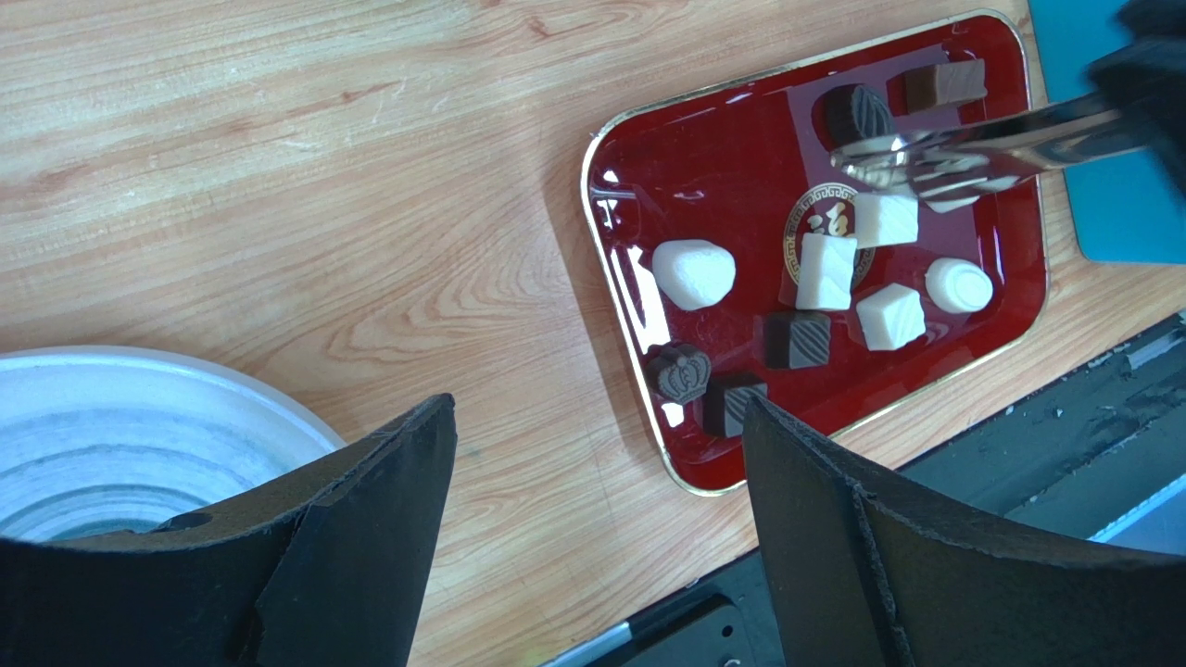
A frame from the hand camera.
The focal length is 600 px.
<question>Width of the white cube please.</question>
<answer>around 29 mm</answer>
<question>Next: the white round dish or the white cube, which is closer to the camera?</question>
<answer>the white round dish</answer>
